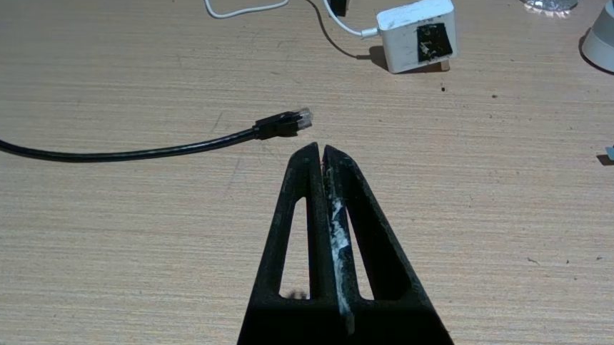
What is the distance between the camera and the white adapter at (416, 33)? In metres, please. 0.367
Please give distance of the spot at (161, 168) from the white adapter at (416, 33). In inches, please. 8.5
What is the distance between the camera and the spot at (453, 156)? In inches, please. 12.9
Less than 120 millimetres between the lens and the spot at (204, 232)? no
